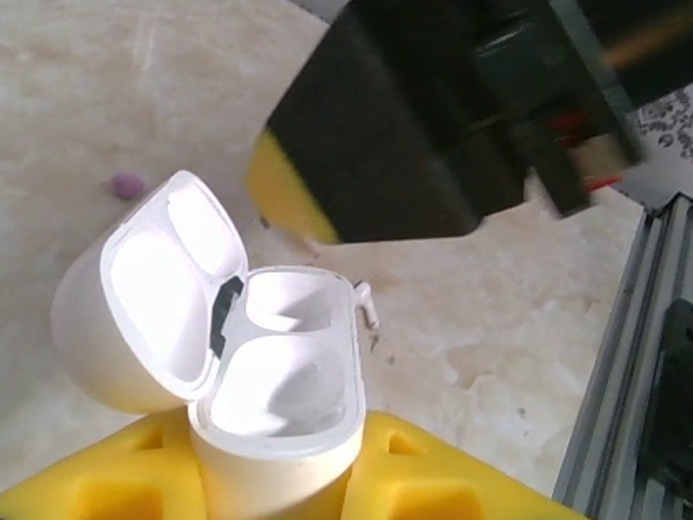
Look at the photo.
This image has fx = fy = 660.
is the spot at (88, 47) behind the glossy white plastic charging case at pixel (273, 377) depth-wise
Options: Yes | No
Yes

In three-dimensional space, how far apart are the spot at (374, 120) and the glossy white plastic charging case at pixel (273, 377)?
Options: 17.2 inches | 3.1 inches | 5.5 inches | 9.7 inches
3.1 inches

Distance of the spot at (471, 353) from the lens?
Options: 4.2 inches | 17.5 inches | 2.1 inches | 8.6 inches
17.5 inches

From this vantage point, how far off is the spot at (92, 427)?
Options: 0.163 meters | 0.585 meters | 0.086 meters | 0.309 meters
0.309 meters

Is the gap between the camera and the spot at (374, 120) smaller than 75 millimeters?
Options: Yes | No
No

